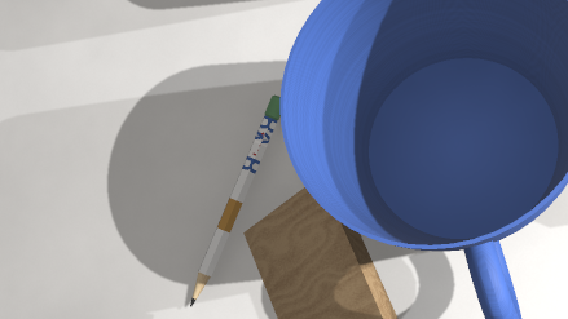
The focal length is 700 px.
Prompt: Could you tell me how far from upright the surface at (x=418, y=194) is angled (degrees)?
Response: 90

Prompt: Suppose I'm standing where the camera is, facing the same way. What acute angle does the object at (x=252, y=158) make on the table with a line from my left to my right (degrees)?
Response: 65

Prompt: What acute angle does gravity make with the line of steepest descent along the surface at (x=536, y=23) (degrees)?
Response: 4

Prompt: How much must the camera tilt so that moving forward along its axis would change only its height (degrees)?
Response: 22

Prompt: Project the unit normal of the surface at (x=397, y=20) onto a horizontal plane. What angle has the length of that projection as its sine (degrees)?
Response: 85

